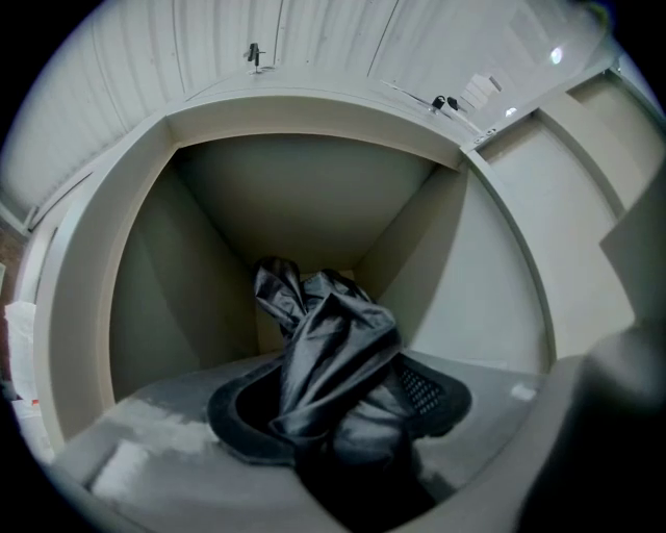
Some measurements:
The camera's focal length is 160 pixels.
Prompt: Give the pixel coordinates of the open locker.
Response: x=303, y=187

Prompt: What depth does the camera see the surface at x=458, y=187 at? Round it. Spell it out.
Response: Fourteen centimetres

